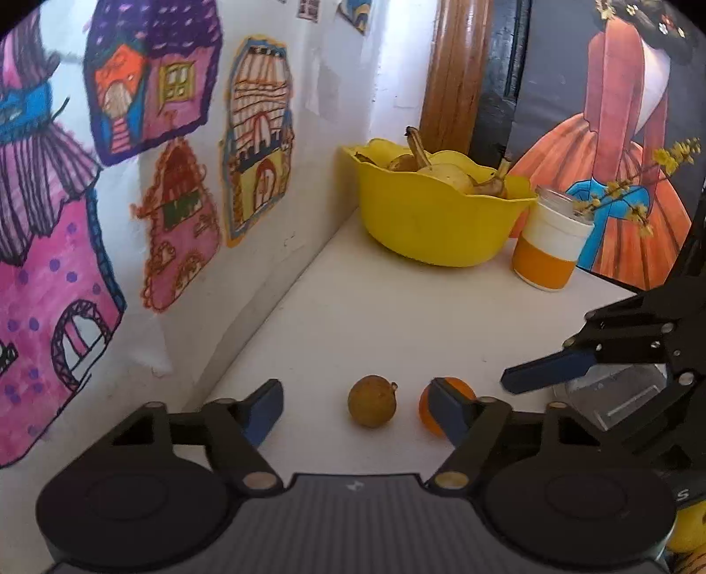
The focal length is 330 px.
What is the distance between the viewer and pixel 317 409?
173 millimetres

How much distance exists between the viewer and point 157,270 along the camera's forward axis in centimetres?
9.7

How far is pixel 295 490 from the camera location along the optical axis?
0.181 ft

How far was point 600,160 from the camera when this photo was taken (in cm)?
50.6

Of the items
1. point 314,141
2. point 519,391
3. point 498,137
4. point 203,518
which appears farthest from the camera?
point 498,137

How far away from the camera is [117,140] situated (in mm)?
64

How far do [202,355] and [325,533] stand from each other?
0.116 meters

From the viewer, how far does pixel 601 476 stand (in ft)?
0.153

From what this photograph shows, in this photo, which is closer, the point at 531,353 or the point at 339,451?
the point at 339,451

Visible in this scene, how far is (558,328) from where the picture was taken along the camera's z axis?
27.5 centimetres

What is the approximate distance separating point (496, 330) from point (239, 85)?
0.828ft

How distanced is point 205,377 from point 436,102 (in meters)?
0.418

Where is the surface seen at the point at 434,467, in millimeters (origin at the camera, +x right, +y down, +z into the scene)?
(41, 84, 154)

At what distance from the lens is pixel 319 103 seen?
213 millimetres

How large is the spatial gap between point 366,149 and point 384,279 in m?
0.173

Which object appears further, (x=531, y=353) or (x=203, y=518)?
(x=531, y=353)

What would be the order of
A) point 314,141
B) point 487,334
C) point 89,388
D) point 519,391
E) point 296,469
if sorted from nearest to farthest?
1. point 89,388
2. point 296,469
3. point 519,391
4. point 314,141
5. point 487,334

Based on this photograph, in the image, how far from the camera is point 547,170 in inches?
21.94

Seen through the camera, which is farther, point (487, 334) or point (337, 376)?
point (487, 334)

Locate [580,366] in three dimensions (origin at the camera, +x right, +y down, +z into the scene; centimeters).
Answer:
(11.8, 3.2, 14.1)

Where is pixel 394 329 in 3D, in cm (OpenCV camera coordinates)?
(2.9, 1.7, 24.1)

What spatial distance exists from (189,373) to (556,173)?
0.725m

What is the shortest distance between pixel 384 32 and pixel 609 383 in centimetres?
47.9
